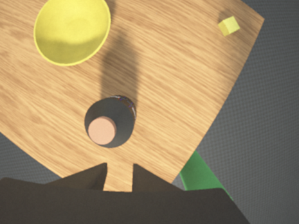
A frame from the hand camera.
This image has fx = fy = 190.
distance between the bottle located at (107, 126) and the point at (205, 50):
23.9 cm
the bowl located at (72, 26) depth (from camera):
31.4 cm
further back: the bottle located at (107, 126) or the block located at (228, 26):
the block
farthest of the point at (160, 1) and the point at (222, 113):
the point at (222, 113)
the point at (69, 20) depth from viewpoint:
31.1 cm
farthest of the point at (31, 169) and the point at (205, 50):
the point at (31, 169)
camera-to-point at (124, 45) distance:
32.6 cm
